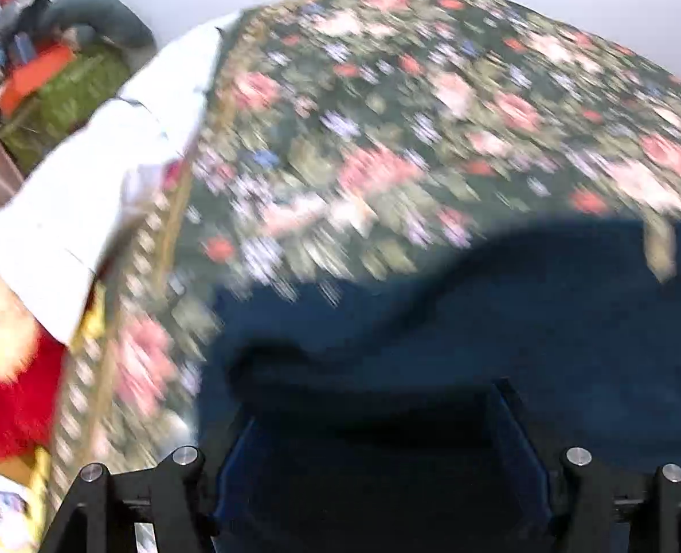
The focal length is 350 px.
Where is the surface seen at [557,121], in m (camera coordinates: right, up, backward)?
(0.214, 0.162, -0.283)

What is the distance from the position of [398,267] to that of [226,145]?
0.624ft

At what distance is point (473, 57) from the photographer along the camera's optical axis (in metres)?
0.30

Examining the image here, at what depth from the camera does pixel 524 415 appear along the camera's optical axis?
8.4 centimetres

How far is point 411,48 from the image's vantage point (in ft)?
0.99

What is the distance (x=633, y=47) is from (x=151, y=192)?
150.2 centimetres

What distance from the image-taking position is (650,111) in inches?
9.60

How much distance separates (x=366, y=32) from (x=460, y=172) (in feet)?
0.74

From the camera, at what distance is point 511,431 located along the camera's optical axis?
0.08 m

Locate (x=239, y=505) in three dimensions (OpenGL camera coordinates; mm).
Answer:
(-27, -56, -71)

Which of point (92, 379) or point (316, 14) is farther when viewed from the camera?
point (316, 14)

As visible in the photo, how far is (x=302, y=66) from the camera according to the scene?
1.019 feet

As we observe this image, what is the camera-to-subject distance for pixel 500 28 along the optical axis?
0.32m

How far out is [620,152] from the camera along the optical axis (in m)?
0.20

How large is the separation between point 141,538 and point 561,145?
40.4 cm

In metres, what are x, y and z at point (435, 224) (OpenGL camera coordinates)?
(0.057, 0.032, -0.206)

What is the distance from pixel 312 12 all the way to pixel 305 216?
33.2 centimetres

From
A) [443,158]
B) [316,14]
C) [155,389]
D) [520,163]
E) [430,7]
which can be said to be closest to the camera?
[155,389]

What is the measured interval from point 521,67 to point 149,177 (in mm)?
420

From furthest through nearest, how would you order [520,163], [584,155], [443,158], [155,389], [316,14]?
[316,14] → [443,158] → [520,163] → [584,155] → [155,389]

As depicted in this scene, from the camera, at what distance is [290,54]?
32.3 cm

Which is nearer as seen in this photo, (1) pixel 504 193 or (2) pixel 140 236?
(1) pixel 504 193

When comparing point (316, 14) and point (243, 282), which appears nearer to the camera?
point (243, 282)
